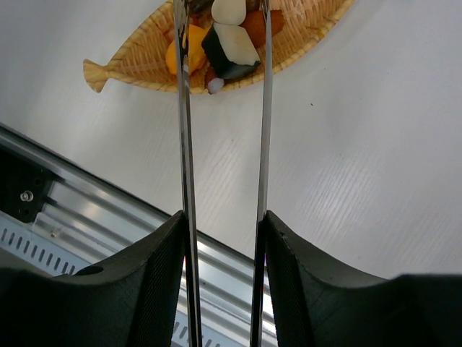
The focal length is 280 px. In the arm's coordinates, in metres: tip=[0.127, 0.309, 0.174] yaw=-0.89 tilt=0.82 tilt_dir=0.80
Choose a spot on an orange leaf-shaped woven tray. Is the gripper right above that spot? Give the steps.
Orange leaf-shaped woven tray: at (137, 64)
Going straight down, the gripper lands at: (244, 185)
Error right in the image: about -0.104 m
Error up in the image: about 0.120 m
Image right, in the arm's axes = (cos(yaw), sin(yaw)) = (cos(-0.89), sin(-0.89)) = (0.629, -0.777)
Image up, in the arm's axes = (-sin(yaw), cos(yaw)) = (0.777, 0.629)
Move = error right * image right + error up * image up = -0.104 * (0.629, -0.777) + 0.120 * (0.777, 0.629) = (0.028, 0.156) m
Goal = tip + move = (0.127, 0.309) + (0.028, 0.156) = (0.155, 0.465) m
Distance to move = sqrt(0.028^2 + 0.156^2) = 0.158 m
Lined up (within 0.02 m)? 0.158 >= 0.02, so no
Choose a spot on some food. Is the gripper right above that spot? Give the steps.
Food: at (229, 50)
Going straight down, the gripper lands at: (244, 185)
Error right in the image: about -0.008 m
Error up in the image: about 0.117 m
Image right, in the arm's axes = (cos(yaw), sin(yaw)) = (cos(-0.89), sin(-0.89)) = (0.629, -0.777)
Image up, in the arm's axes = (-sin(yaw), cos(yaw)) = (0.777, 0.629)
Move = error right * image right + error up * image up = -0.008 * (0.629, -0.777) + 0.117 * (0.777, 0.629) = (0.086, 0.080) m
Goal = tip + move = (0.127, 0.309) + (0.086, 0.080) = (0.213, 0.389) m
Distance to move = sqrt(0.086^2 + 0.080^2) = 0.117 m
Lined up (within 0.02 m)? 0.117 >= 0.02, so no
